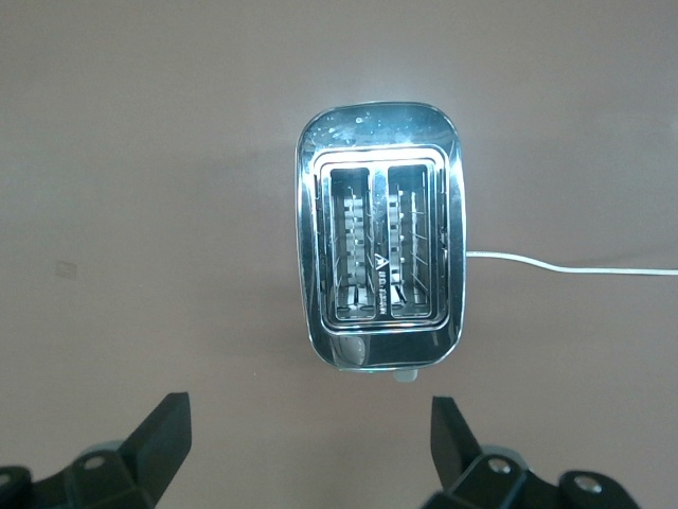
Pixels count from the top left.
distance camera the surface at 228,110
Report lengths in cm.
Around 54.2 centimetres.
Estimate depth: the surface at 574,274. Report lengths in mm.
I'd estimate 558 millimetres.
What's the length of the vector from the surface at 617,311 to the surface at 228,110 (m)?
Somewhere around 0.597 metres.
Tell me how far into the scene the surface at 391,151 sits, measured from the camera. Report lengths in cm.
Roughly 36.7 centimetres.
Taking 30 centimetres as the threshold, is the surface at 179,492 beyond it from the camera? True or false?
True
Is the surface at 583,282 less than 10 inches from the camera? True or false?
False
